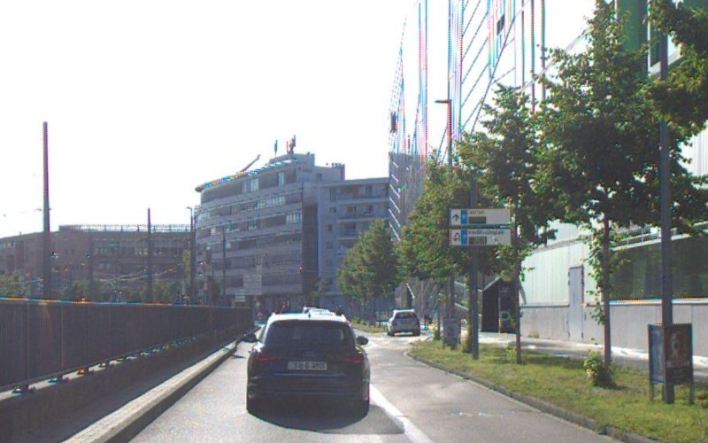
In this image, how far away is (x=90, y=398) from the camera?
65.6 feet

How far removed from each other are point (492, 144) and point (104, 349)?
649 inches

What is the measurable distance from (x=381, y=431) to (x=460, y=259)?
92.4 ft

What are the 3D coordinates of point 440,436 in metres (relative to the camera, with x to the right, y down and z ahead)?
(1.08, 2.55, 17.78)

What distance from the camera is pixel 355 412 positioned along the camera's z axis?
71.3 ft

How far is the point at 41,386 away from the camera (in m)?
17.7

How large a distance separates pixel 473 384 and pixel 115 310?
8814 mm

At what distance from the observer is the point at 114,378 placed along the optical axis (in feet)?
74.1

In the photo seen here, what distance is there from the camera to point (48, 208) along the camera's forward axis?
6715 centimetres

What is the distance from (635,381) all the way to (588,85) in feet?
18.5

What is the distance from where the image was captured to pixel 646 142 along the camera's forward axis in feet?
86.0

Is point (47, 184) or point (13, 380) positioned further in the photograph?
point (47, 184)

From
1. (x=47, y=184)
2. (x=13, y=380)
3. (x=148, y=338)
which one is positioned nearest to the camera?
(x=13, y=380)

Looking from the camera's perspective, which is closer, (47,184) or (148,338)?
(148,338)

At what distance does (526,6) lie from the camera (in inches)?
2643

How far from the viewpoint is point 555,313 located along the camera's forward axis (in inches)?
2340

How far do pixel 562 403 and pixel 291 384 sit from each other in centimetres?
474

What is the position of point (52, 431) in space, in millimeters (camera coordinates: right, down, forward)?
(-3380, 2245, 15875)

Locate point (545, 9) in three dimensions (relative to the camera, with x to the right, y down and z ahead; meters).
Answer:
(8.20, -8.63, 62.00)

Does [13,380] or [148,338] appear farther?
[148,338]

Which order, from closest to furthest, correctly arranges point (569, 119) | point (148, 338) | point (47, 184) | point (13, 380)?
point (13, 380), point (569, 119), point (148, 338), point (47, 184)

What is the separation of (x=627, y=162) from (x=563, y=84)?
1.95m

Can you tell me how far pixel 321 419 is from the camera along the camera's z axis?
66.5 feet
